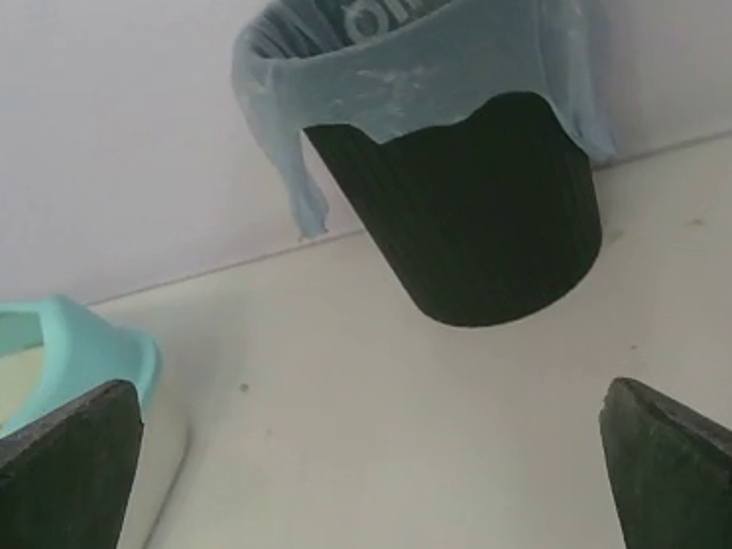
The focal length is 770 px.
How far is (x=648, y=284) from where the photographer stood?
608 millimetres

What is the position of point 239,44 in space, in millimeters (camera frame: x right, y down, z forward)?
(-95, -173, 585)

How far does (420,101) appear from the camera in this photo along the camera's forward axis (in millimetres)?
493

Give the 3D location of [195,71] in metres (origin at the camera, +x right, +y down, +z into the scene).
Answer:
(-0.169, -0.201, 0.772)

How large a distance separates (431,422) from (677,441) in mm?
496

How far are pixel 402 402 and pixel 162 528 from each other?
0.22 m

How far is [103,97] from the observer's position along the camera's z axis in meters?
0.81

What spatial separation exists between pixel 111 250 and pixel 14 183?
0.13 metres

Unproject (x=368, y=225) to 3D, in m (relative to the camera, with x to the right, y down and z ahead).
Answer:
(0.003, -0.039, 0.622)

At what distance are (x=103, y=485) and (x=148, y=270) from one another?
2.872 feet

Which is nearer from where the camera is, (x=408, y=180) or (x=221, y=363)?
(x=408, y=180)

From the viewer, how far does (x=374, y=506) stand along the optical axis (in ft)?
1.82

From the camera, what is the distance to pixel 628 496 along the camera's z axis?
0.12 meters

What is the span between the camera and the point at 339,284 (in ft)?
2.59

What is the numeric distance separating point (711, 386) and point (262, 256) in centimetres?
53.4

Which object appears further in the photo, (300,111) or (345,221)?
(345,221)

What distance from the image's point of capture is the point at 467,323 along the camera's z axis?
2.157 ft

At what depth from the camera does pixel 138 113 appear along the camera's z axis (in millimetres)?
815

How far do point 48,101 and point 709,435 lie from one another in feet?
2.74

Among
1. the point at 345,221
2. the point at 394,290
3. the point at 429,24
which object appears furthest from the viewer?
the point at 345,221

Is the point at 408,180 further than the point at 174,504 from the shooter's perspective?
No

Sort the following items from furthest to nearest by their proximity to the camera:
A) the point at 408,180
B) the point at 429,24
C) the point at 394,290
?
the point at 394,290
the point at 408,180
the point at 429,24

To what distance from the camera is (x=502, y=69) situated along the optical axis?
1.652 feet
